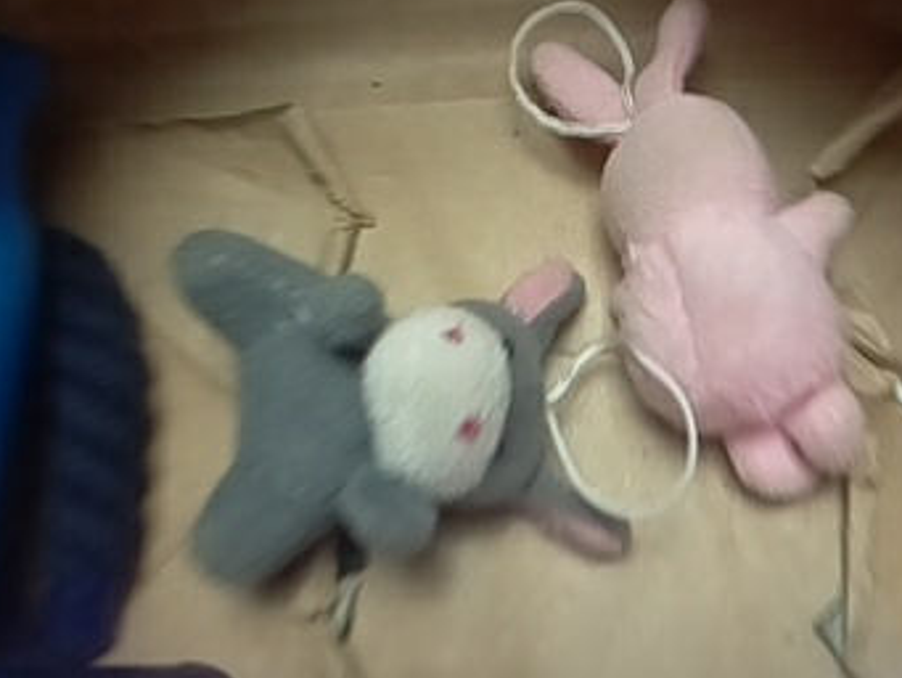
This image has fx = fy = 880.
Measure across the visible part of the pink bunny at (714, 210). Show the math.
True size ≈ 10.0 cm
Endpoints: (656, 45), (811, 485)
Apparent size = sqrt((811 - 656)^2 + (485 - 45)^2) = 467 px
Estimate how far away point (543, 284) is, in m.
0.179
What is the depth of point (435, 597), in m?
0.176
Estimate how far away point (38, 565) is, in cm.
15.5
